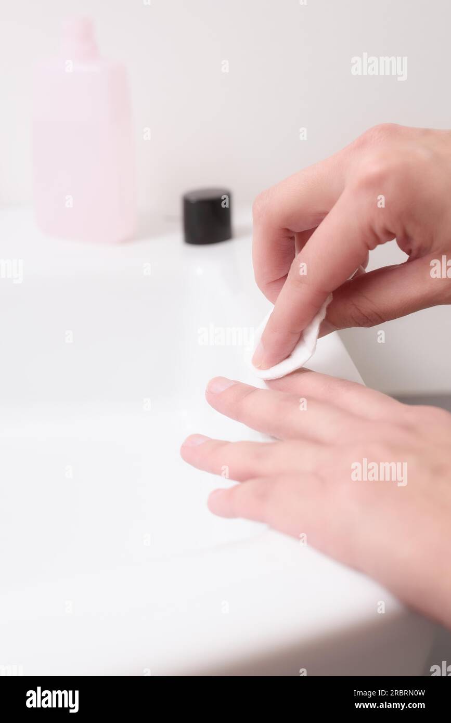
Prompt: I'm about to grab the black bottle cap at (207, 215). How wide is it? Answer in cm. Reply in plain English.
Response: Maybe 2.8cm.

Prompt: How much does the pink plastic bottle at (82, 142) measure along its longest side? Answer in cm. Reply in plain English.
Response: Roughly 12.6cm at its longest.

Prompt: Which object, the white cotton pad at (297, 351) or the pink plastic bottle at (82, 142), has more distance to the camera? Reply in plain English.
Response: Looks like the pink plastic bottle.

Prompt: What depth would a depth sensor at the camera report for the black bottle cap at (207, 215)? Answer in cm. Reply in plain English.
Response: That's 59.2cm.

